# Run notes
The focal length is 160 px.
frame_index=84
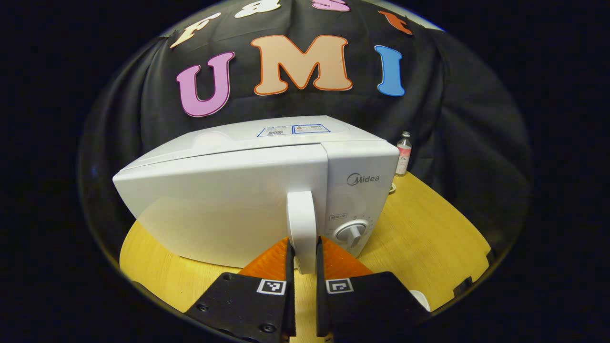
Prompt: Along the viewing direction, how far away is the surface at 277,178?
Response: approximately 11.4 centimeters

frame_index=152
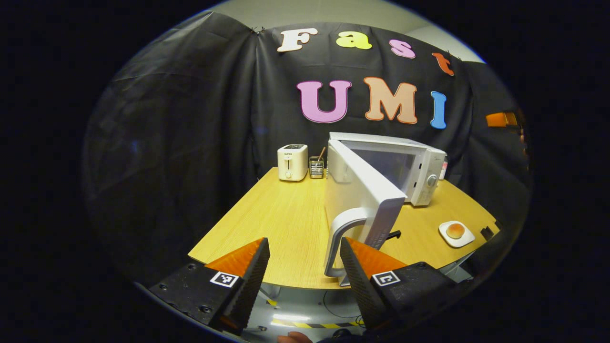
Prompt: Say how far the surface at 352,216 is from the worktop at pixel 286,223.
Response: approximately 28.5 centimeters

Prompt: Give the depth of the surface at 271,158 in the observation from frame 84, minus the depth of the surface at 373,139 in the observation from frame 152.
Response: -34.8 centimeters

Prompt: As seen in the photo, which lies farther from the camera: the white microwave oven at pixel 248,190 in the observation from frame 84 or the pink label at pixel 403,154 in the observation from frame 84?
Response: the pink label

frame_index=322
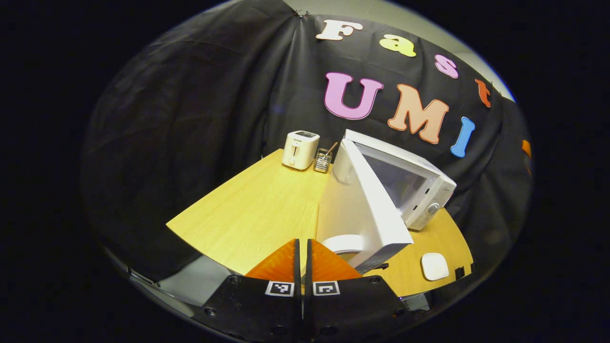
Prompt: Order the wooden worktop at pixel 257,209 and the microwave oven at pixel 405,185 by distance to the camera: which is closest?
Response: the wooden worktop

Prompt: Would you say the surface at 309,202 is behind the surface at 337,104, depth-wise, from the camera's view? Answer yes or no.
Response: no

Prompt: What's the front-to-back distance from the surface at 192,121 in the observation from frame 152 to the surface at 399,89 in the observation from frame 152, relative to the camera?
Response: approximately 16.7 centimeters

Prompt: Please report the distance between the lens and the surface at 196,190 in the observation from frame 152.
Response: approximately 51.9 centimeters

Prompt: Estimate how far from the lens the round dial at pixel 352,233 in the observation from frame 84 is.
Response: approximately 15.4 centimeters

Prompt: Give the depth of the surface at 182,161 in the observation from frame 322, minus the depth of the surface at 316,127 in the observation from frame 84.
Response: 26.3 centimeters

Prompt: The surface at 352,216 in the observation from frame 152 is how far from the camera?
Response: approximately 17.2 centimeters

